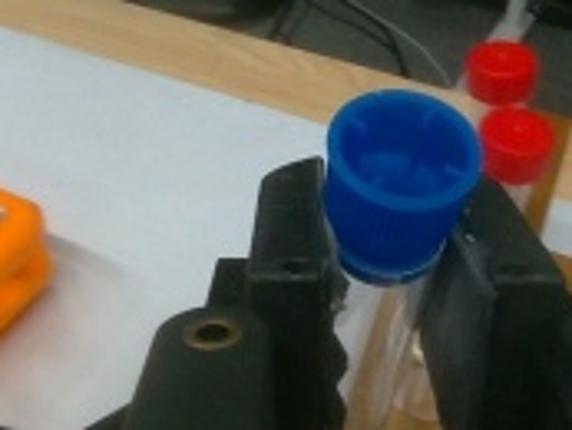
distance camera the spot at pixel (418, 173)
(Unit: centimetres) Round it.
About 7 centimetres
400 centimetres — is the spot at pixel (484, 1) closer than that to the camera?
Yes
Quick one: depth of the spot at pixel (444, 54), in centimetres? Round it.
About 165 centimetres
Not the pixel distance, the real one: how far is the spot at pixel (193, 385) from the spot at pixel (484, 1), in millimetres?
About 1929 millimetres
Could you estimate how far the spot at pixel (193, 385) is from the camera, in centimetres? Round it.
About 6 centimetres
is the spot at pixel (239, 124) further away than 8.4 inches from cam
Yes
